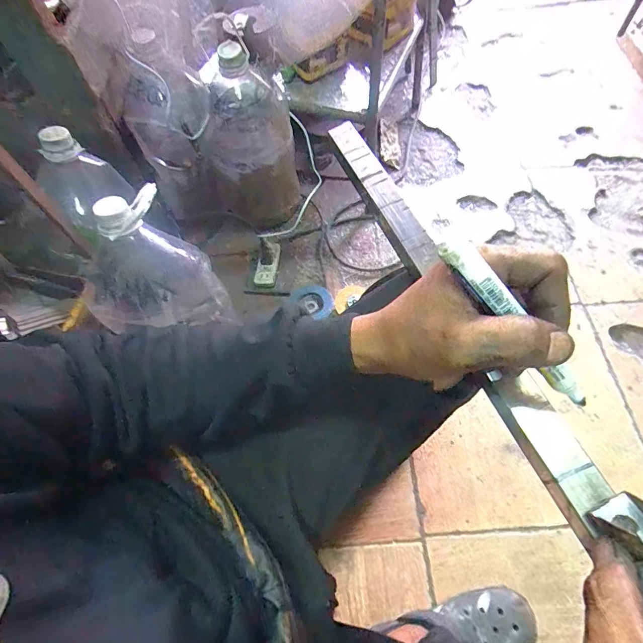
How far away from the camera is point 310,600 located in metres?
0.341

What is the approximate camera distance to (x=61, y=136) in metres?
0.540

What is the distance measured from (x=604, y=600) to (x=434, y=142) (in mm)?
1164

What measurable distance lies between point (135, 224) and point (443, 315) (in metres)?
0.413

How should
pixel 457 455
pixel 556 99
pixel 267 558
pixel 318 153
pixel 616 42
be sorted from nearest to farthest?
pixel 267 558 < pixel 457 455 < pixel 318 153 < pixel 556 99 < pixel 616 42

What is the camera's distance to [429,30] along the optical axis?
1.170 m

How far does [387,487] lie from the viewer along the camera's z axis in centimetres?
66.9

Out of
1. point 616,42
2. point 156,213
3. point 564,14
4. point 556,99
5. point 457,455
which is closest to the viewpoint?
point 457,455

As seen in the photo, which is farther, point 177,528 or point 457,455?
point 457,455

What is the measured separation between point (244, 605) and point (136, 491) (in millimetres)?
127

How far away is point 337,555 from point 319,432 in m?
0.417

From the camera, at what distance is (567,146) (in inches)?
43.64

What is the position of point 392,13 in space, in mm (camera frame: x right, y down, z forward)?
(158, -683, 872)

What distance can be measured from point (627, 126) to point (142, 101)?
1.326 metres

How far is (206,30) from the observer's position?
972 mm

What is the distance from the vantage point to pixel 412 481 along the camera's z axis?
2.205 feet

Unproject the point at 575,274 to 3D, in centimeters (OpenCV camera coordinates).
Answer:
(55.4, -10.3, 86.0)

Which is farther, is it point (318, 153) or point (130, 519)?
point (318, 153)

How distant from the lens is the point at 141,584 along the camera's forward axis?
266 mm

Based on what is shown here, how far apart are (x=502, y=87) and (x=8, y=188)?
1393mm

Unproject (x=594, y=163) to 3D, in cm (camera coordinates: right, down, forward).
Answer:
(74.6, -43.2, 107.5)

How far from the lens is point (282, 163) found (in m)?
0.784

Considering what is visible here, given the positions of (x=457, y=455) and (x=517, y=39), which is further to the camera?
(x=517, y=39)
